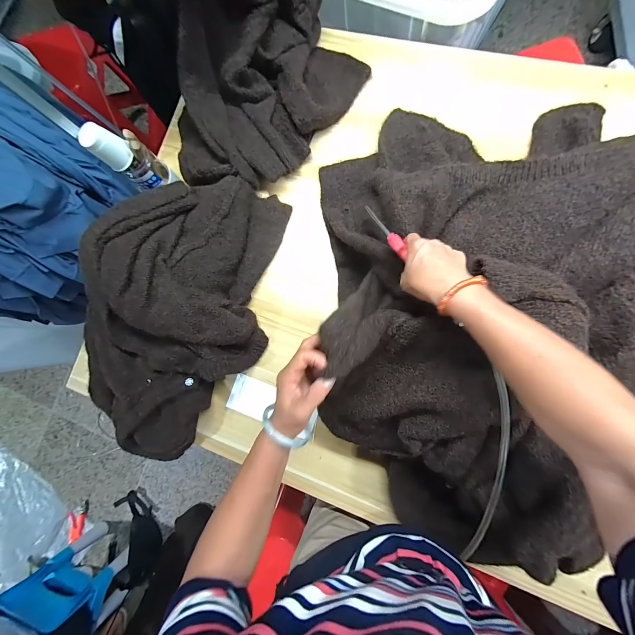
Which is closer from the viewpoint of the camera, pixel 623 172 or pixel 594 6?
pixel 623 172

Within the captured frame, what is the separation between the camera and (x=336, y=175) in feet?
1.932

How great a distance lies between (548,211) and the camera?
38.8cm

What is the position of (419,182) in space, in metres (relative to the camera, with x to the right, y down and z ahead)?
(0.165, -0.220, 0.442)

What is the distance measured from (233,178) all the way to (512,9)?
1.753 meters

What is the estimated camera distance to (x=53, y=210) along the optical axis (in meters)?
0.618

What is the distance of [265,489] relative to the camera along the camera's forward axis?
1.104ft

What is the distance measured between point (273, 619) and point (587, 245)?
588mm

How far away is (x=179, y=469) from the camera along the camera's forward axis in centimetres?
125.5

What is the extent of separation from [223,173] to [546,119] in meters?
0.663

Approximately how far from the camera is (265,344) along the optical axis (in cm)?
57.3

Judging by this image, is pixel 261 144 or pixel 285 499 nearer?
pixel 261 144

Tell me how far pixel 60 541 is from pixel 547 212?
2.119 metres

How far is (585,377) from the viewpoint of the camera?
9.06 inches

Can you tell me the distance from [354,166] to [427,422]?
52.2cm

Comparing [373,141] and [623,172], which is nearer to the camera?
[623,172]

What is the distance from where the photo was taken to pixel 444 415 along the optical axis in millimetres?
372

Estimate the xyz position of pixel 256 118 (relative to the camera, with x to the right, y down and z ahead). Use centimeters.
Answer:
(-12.7, -41.6, 56.8)

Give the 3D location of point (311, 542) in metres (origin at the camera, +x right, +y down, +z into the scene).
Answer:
(-0.012, 0.418, 0.505)

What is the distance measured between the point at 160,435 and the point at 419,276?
56.2 centimetres

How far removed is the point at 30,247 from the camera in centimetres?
64.2

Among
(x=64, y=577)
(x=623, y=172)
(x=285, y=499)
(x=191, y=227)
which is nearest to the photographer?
(x=623, y=172)

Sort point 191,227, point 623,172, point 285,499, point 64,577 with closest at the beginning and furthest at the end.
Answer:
point 623,172 < point 191,227 < point 285,499 < point 64,577
